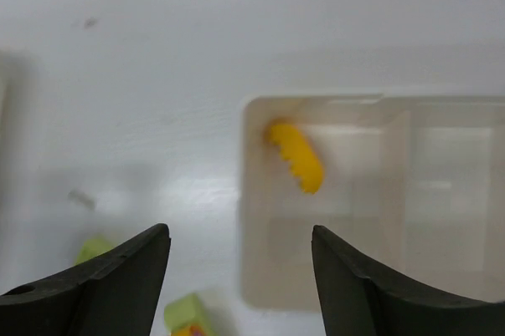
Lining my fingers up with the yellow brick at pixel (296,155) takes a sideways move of 0.040 metres right.
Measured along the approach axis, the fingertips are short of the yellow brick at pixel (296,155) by 0.105 metres.
